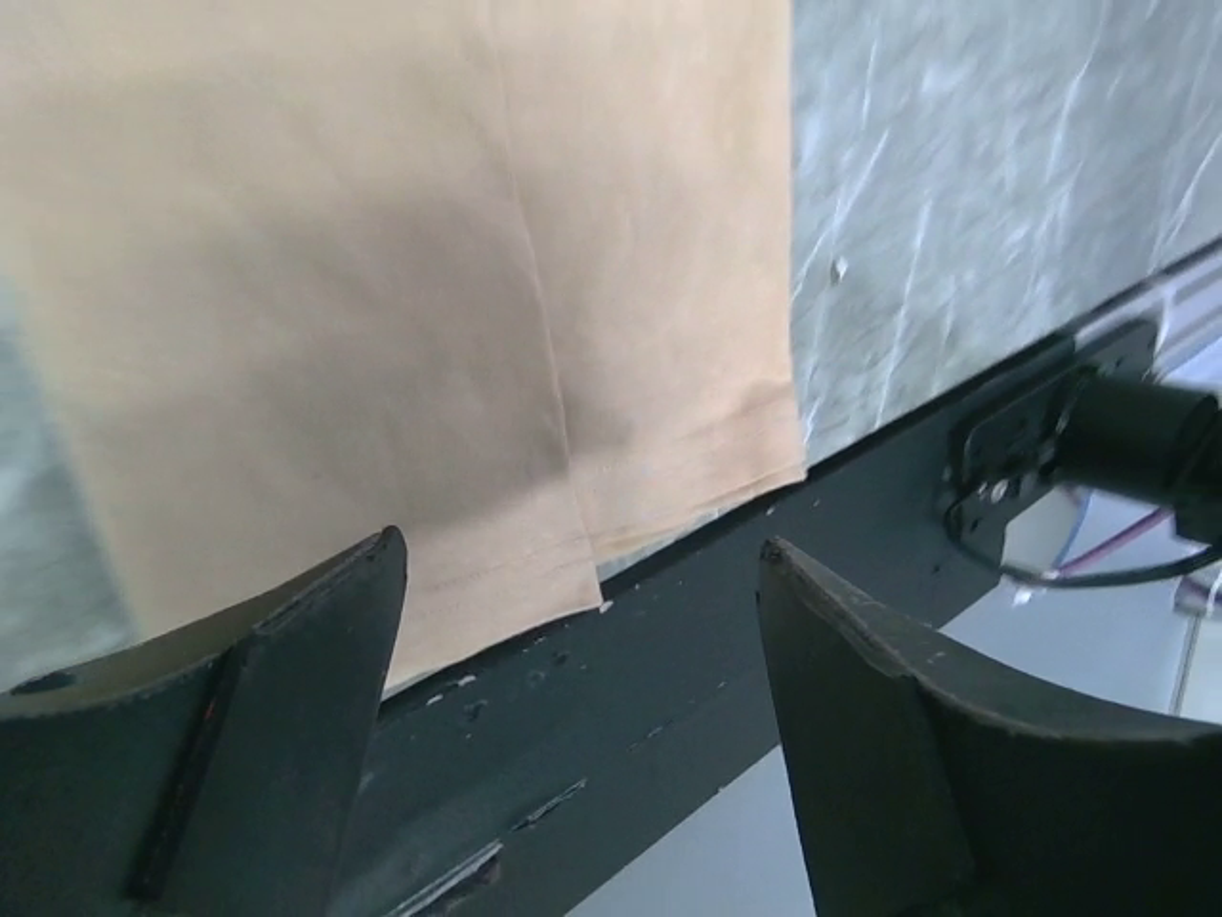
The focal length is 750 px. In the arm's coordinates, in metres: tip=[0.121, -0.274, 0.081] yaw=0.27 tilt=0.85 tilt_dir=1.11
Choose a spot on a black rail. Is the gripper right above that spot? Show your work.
Black rail: at (671, 671)
Going straight down, the gripper lands at: (430, 468)
Gap right in the picture: about 0.088 m
Gap up in the picture: about -0.094 m
Picture right, in the arm's axes = (cos(yaw), sin(yaw)) = (cos(0.27), sin(0.27)) = (0.964, 0.267)
Picture up, in the arm's axes = (-sin(yaw), cos(yaw)) = (-0.267, 0.964)
Move = gap right * picture right + gap up * picture up = 0.088 * (0.964, 0.267) + (-0.094) * (-0.267, 0.964) = (0.110, -0.067) m
Goal = tip + move = (0.121, -0.274) + (0.110, -0.067) = (0.231, -0.341) m
Length of the move = sqrt(0.110^2 + (-0.067)^2) = 0.129 m
Lined up (within 0.02 m)? 0.129 >= 0.02, so no
